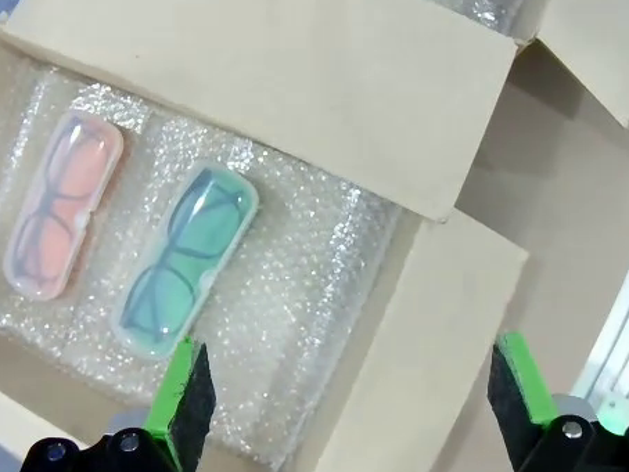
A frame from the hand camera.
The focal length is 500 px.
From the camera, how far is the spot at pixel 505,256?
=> ~33.6 centimetres
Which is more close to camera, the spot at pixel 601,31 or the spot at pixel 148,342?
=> the spot at pixel 601,31
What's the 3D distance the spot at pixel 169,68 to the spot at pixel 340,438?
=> ~25.4 centimetres
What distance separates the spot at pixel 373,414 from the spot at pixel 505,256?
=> ~14.2 centimetres
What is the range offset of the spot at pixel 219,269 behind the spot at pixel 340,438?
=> ~8.3 centimetres
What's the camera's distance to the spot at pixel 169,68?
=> ~29.5 centimetres
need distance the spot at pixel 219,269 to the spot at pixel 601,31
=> ~33.9 centimetres
